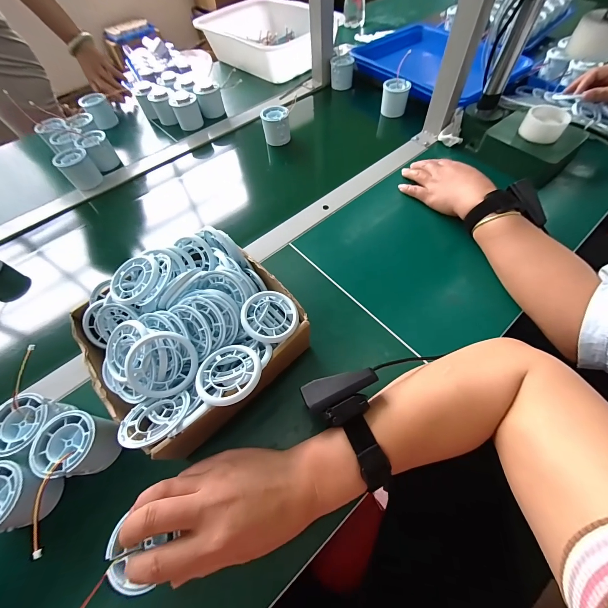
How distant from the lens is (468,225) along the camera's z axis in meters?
0.404

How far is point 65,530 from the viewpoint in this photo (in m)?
0.328

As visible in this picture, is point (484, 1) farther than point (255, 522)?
Yes

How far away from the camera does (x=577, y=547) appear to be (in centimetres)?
16.5

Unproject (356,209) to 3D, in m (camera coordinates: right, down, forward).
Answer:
(0.089, -0.160, 0.477)

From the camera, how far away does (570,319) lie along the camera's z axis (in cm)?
30.8

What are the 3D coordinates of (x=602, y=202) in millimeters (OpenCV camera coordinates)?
(565, -192, 523)

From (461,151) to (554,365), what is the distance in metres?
0.445

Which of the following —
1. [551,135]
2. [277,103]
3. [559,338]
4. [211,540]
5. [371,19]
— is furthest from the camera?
[371,19]

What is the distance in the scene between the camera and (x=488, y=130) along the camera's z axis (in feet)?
1.589

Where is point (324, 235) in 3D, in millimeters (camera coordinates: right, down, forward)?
(34, -111, 453)

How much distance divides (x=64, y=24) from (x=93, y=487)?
93.3 cm

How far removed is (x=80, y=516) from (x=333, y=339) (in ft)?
1.177

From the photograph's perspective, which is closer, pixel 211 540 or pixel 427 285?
pixel 211 540

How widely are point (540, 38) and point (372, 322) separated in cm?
85.4

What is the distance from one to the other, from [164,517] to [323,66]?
0.850 m

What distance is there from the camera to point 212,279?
0.299 m

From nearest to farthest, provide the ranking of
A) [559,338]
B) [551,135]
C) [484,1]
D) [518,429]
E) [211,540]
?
[211,540], [518,429], [559,338], [484,1], [551,135]

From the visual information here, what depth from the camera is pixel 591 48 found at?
358mm

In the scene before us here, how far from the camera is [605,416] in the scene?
0.210 metres

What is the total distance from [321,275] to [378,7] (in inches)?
42.99

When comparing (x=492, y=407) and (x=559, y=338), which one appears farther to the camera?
(x=559, y=338)

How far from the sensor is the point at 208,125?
2.107ft
